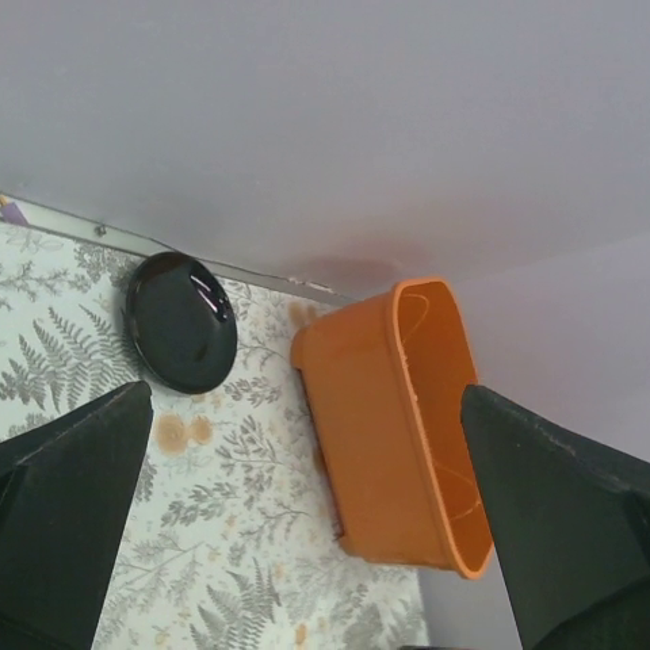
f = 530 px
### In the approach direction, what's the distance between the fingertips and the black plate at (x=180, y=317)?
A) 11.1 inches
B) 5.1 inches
A

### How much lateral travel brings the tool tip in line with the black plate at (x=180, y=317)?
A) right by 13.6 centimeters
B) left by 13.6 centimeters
B

